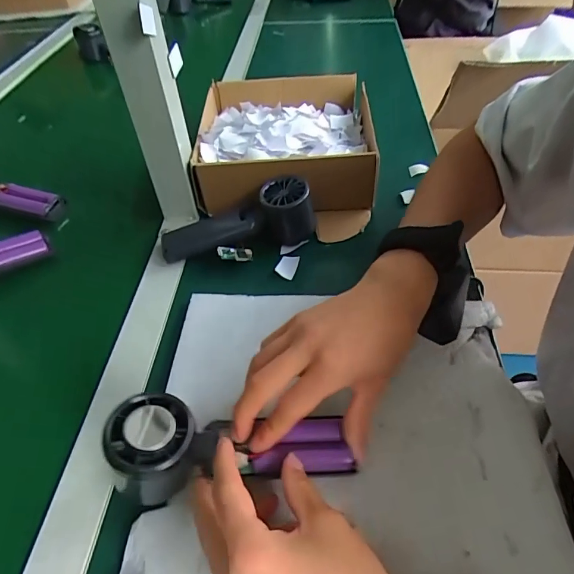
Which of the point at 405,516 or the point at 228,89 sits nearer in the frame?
the point at 405,516

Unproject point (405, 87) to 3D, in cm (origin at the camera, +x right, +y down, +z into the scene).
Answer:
(33.1, -56.0, 121.3)

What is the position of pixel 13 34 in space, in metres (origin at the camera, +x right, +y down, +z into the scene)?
(-0.727, -0.673, 1.153)

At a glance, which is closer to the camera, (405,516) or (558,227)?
(405,516)

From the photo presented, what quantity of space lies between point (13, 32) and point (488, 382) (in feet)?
4.662

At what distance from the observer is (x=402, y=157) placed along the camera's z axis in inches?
55.31

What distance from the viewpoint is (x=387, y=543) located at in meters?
0.279

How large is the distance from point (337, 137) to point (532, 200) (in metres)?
0.246

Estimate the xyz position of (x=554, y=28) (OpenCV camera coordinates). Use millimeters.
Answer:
(561, -544, 909)

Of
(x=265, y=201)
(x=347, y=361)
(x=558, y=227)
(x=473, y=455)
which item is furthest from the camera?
(x=265, y=201)

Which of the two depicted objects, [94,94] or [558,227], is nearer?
[558,227]

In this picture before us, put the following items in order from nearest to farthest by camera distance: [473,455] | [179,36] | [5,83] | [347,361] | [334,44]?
1. [347,361]
2. [473,455]
3. [5,83]
4. [334,44]
5. [179,36]

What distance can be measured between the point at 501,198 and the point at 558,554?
0.907ft

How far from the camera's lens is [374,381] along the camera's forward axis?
0.291 m

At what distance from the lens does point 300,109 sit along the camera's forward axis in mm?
569

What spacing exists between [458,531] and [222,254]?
1.003 ft

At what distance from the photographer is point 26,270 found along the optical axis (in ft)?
1.544

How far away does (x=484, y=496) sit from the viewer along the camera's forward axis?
28.8cm

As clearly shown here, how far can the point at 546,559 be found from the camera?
0.258m

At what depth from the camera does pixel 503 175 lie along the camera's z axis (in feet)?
1.226

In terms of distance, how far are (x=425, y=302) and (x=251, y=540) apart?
7.46 inches

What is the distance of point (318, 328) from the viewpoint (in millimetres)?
285

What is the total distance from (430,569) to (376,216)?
34.4 cm
